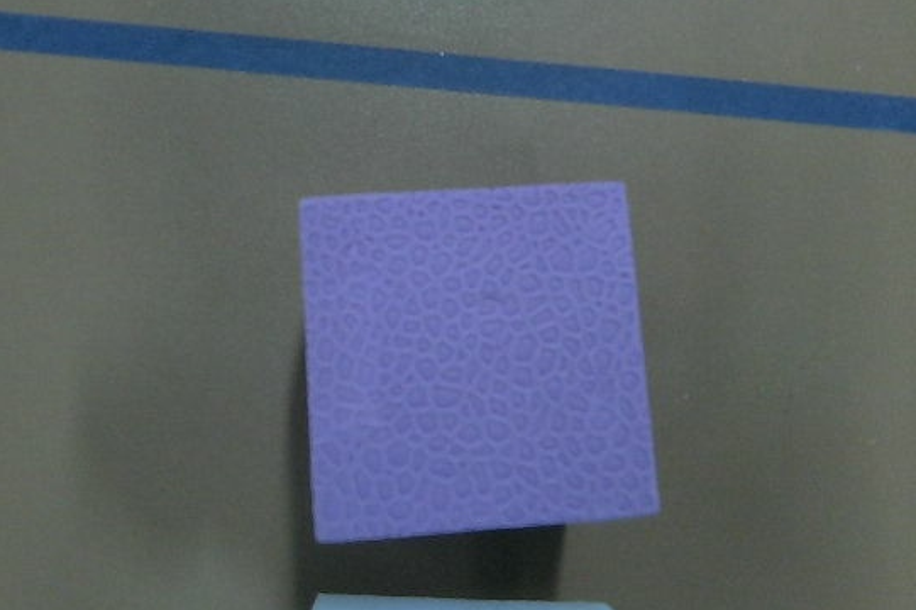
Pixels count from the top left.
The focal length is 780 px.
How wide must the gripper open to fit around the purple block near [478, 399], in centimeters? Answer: 6.0 cm
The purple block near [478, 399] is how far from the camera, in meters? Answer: 0.138 m
